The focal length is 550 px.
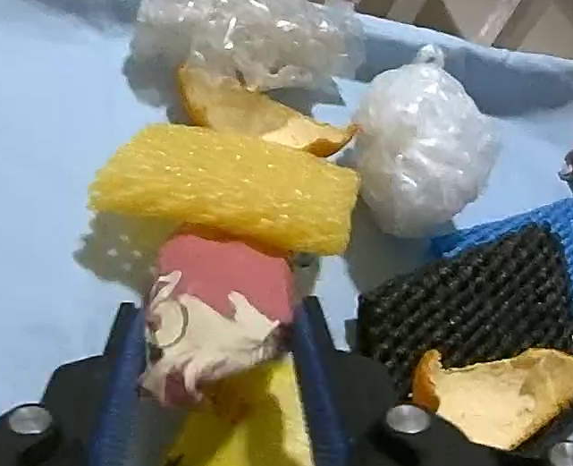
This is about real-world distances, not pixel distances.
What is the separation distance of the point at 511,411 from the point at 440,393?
28 mm

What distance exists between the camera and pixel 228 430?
0.131m

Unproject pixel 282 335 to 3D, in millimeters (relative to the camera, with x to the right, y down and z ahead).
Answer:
(-1, 24, 127)

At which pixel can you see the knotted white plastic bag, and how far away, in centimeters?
[422, 157], 18.4 centimeters

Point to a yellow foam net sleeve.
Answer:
[225, 194]

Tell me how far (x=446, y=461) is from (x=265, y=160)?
0.398 feet

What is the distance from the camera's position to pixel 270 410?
134 millimetres

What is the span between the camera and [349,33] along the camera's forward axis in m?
0.227

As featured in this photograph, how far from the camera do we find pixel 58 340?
0.484ft

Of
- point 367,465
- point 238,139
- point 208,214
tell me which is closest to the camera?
point 367,465

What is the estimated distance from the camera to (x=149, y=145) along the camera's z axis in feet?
0.548

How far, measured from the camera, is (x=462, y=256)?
0.191 metres

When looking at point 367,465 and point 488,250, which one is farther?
point 488,250

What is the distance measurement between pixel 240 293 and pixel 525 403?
0.346ft

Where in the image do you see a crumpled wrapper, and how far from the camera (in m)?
[216,322], 0.125 m

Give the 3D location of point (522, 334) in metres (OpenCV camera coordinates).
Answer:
(0.086, 0.038, 0.186)

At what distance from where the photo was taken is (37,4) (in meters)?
0.205

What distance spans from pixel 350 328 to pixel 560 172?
18.2 cm

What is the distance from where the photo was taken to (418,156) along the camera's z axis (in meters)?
0.184

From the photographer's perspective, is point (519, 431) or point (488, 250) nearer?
point (519, 431)
